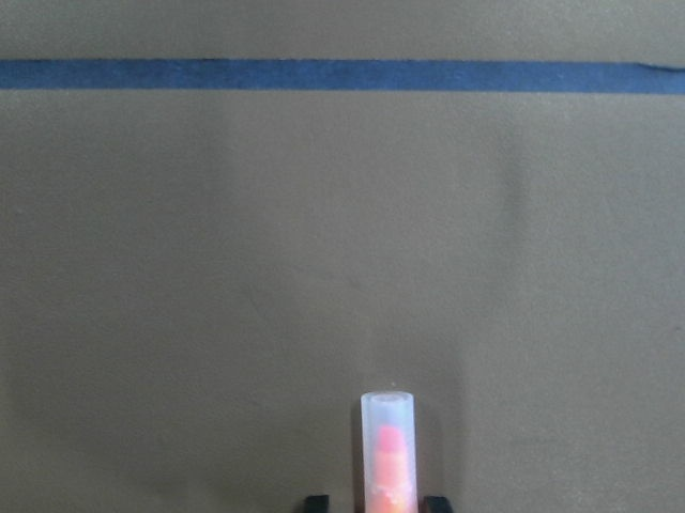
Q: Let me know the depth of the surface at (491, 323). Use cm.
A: 15.5 cm
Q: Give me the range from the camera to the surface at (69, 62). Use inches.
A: 6.4 in
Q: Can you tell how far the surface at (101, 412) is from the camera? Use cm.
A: 15.8 cm
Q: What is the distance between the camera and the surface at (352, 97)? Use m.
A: 0.160 m
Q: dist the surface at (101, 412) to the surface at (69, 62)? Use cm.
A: 11.5 cm
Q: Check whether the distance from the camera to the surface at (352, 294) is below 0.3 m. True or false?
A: true
